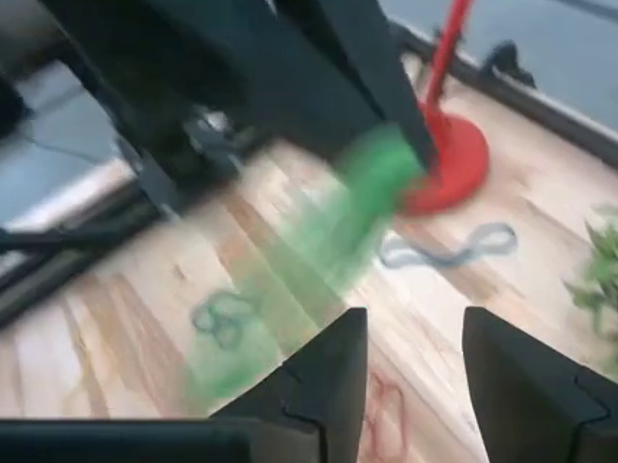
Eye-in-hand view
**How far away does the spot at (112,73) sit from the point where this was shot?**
10.8 centimeters

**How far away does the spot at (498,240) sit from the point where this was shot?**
47.7 centimeters

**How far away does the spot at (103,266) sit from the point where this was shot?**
64.0 centimeters

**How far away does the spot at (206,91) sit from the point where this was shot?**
10.3 centimeters

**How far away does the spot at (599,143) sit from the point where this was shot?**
49.0 centimeters

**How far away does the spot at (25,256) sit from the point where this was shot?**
66.6 centimeters

